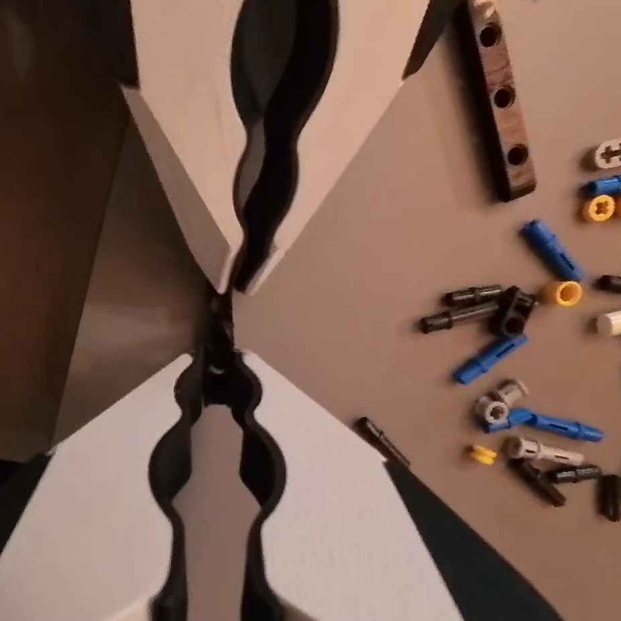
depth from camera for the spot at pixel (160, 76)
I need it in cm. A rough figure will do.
Approximately 11 cm.
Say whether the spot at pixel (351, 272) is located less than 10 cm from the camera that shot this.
no
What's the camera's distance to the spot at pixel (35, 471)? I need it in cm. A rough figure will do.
The spot at pixel (35, 471) sits about 8 cm away.
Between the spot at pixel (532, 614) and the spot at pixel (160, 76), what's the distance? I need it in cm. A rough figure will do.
Roughly 11 cm in a straight line.
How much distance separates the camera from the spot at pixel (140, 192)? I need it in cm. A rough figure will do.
The spot at pixel (140, 192) sits about 16 cm away.
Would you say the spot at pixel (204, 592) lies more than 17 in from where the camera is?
no
